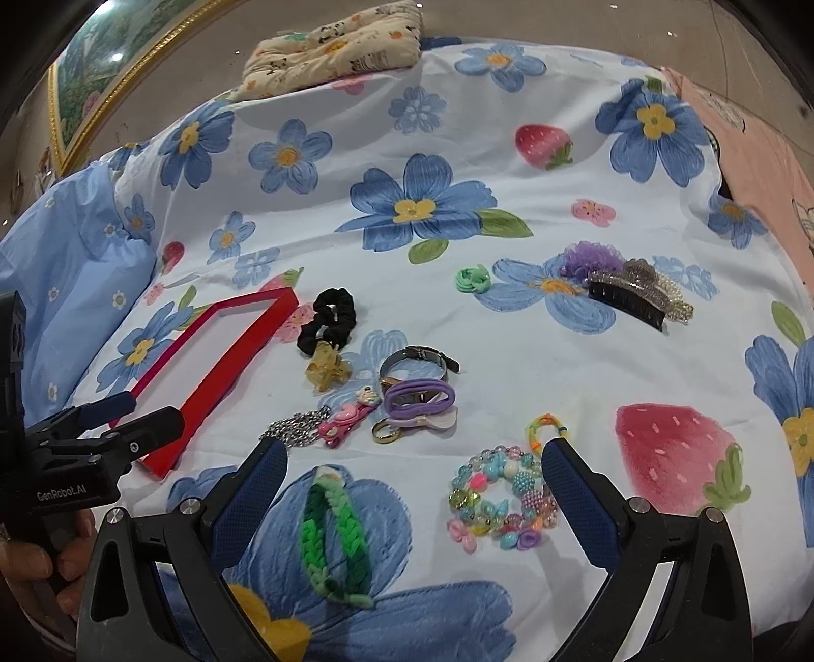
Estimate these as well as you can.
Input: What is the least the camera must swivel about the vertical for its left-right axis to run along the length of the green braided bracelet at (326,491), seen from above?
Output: About 80°.
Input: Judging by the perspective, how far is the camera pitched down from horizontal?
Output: About 35°.
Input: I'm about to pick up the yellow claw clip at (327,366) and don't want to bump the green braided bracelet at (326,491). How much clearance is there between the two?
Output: About 9.7cm.
